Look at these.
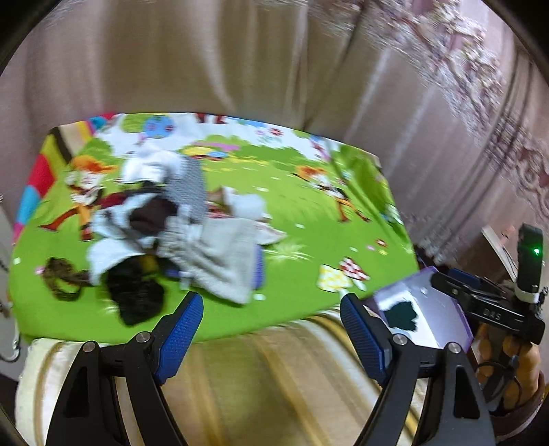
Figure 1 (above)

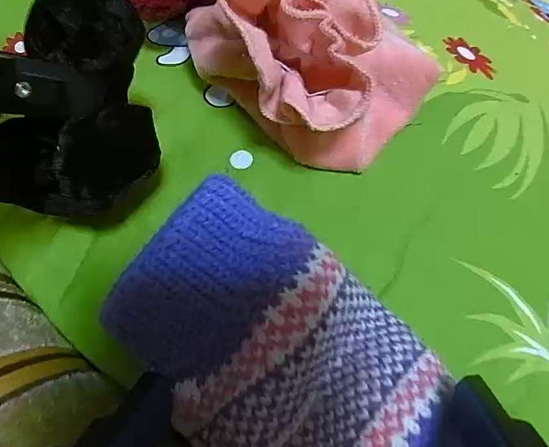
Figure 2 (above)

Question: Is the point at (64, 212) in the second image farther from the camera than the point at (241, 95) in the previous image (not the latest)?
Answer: No.

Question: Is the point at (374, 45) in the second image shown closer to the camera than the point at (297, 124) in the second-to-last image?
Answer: Yes.

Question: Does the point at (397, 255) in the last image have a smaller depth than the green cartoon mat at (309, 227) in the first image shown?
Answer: Yes.

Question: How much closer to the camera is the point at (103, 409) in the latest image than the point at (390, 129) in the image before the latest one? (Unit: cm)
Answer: 52.9 centimeters.

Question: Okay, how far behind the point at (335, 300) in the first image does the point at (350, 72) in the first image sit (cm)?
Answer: 19.1 centimeters.

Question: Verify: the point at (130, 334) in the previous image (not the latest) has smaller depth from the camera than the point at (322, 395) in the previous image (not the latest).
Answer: No.

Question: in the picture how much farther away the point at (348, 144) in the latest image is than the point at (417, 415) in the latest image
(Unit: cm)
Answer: 6.3 centimeters.

